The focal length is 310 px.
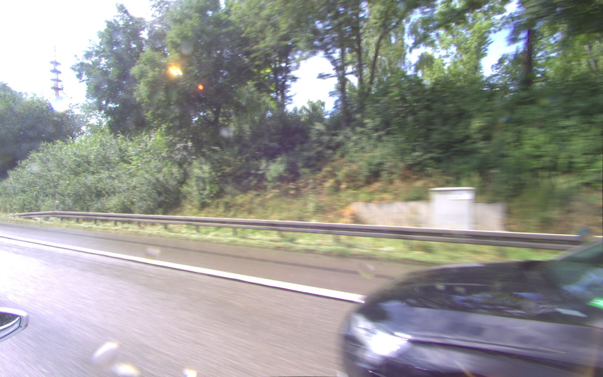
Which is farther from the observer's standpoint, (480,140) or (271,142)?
(271,142)

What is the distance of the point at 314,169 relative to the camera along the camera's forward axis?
49.9 ft

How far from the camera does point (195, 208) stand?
16.5 m

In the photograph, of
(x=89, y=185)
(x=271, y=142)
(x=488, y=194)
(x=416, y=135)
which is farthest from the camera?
(x=89, y=185)

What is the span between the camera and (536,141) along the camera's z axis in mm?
9979

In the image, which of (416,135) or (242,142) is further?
(242,142)

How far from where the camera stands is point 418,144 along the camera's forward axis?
12.6 m

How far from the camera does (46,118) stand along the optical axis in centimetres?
4099

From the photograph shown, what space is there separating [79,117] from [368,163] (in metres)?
43.9

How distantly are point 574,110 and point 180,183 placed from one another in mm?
18412

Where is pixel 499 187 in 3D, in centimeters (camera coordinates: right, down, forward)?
(656, -21, 1023)

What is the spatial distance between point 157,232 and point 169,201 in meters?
5.80

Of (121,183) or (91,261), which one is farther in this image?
(121,183)

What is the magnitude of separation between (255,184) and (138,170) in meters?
7.56

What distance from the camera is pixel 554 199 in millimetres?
8917

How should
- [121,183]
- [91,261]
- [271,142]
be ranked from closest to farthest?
[91,261], [271,142], [121,183]

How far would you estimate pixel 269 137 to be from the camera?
17274mm

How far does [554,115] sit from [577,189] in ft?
9.01

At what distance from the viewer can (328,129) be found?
56.5ft

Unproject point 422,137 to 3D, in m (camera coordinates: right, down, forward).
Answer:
(4.99, -2.27, 12.74)

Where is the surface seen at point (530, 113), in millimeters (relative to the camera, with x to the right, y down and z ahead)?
(8808, -2978, 11876)

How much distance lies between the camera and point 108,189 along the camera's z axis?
20.7 metres

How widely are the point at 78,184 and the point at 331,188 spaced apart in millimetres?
19634
